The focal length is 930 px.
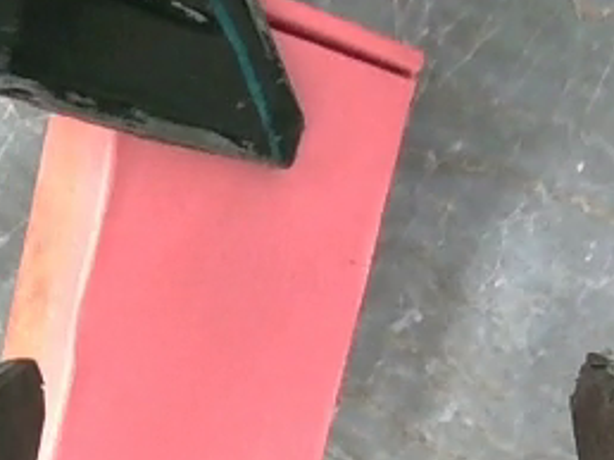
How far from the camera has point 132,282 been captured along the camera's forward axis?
19.4 cm

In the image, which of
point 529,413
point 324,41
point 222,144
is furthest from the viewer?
point 529,413

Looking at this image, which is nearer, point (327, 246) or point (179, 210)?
point (179, 210)

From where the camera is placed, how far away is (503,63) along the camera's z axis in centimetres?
30.7

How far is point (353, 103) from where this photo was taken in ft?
0.74

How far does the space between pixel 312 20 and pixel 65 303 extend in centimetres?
8.4

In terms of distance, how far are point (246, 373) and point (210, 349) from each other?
0.54 inches

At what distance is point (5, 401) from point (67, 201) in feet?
0.22

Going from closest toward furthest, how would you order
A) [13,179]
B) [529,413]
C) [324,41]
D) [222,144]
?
[222,144]
[324,41]
[529,413]
[13,179]

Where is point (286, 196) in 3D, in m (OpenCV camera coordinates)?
(-0.005, -0.008, 0.217)

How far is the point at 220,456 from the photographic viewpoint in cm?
22.2

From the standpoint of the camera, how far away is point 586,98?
299mm

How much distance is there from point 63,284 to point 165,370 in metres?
0.03

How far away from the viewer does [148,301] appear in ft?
0.65

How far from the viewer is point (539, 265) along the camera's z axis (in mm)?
294

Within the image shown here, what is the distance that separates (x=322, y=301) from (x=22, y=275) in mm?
73

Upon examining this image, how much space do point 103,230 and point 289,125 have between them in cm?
4.6

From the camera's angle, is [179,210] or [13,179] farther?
[13,179]

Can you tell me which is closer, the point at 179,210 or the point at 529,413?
the point at 179,210

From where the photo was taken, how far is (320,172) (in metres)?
0.22

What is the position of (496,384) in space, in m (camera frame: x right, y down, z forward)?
(0.060, 0.049, 0.291)

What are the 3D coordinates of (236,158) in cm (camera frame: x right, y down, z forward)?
(-1.5, -1.5, 19.8)

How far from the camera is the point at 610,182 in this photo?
0.961ft
